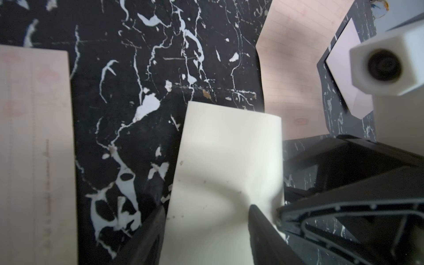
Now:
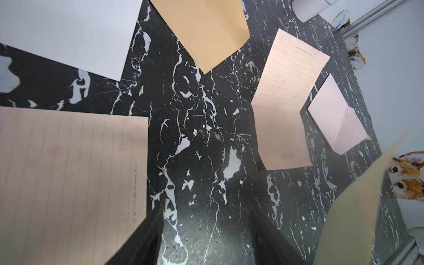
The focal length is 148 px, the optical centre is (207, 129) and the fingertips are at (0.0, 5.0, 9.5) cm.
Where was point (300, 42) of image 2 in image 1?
out of view
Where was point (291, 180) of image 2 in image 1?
[305, 152]
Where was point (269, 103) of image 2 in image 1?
[280, 48]
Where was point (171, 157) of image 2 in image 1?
[124, 127]
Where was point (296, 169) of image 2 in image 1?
[311, 139]
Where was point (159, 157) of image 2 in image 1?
[101, 127]
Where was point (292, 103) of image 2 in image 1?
[310, 50]
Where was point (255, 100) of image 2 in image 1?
[261, 42]
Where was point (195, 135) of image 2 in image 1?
[168, 90]
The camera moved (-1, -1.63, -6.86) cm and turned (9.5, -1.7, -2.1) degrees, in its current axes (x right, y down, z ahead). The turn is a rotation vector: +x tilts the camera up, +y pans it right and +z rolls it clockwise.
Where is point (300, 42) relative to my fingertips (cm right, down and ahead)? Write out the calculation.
Match in image 1: out of view, so can't triangulate
Estimated depth ≈ 22.4 cm
Right of the camera ≈ 14.1 cm
Down from the camera ≈ -12.3 cm
From the fingertips = (right, down, depth) - fingertips = (14.1, -12.3, 22.4) - (0.0, 5.0, 9.5) = (14.1, -17.3, 12.9) cm
Is that point where the fingertips would close? no
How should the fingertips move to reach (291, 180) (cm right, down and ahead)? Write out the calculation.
Match in image 1: (305, 152)
Lens distortion: small
Without the rotation = (305, 152) rotated by (-9.5, 1.7, 2.1) degrees = (315, 183)
Parallax in x = 315 - 291 = 24 px
Pixels from centre = 315 - 207 = 108 px
Depth = (focal length · move right - pixels from centre · move ahead) / parallax = (148 · (-1) - 108 · (-6.86)) / 24 = (-148 - (-740.88)) / 24 = 592.88 / 24 = 24.7 cm
Right of the camera ≈ 14.0 cm
Down from the camera ≈ 8.0 cm
From the fingertips = (right, down, depth) - fingertips = (14.0, 8.0, 24.7) - (0.0, 5.0, 9.5) = (14.0, 3.0, 15.2) cm
Is that point where the fingertips would close? no
